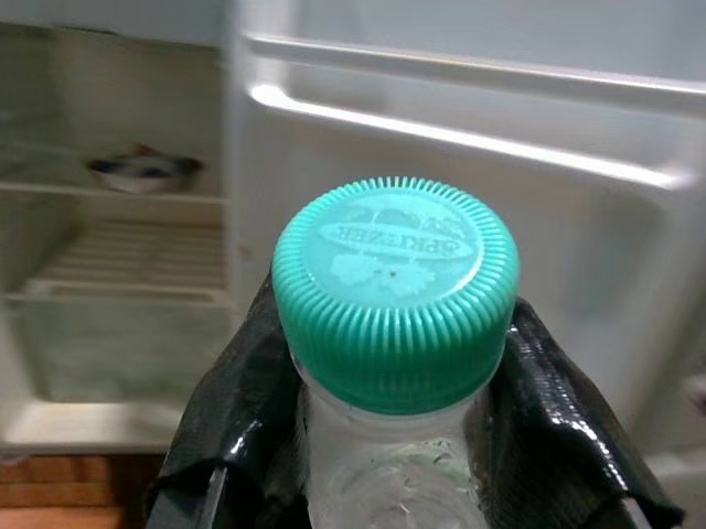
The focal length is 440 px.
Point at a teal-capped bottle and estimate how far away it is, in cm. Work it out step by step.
Position in the image: (395, 270)
Opposite edges: (291, 353), (501, 353)
Size in pixels = 501 − 291 = 210 px
Real size ≈ 3.0 cm
Distance = focal length × real size ÷ size in pixels = 440 × 3.0 ÷ 210 = 6.3 cm
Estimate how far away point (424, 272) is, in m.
0.061
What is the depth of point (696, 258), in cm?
23.8
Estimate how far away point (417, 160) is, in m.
0.324
